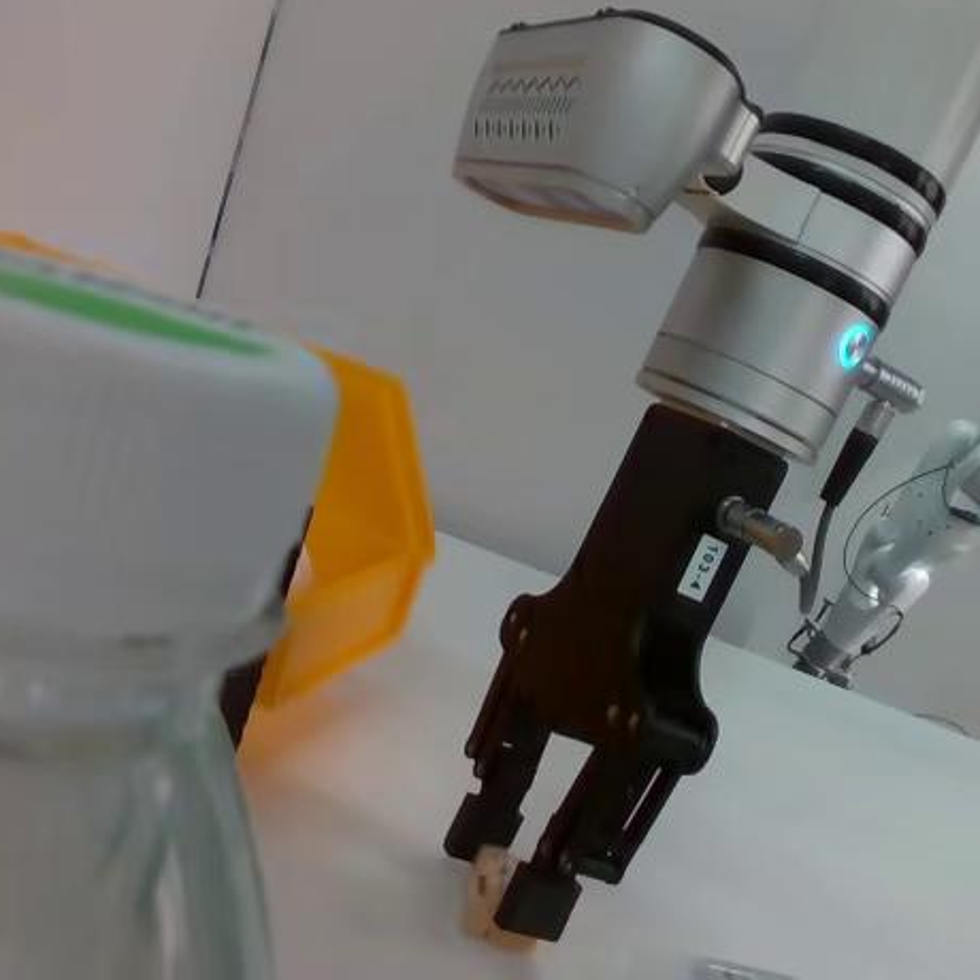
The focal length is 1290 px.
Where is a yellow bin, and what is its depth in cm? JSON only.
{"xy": [369, 537], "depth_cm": 50.1}
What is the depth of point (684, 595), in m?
0.365
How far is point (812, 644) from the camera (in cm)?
194.3
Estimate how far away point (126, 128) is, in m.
0.690
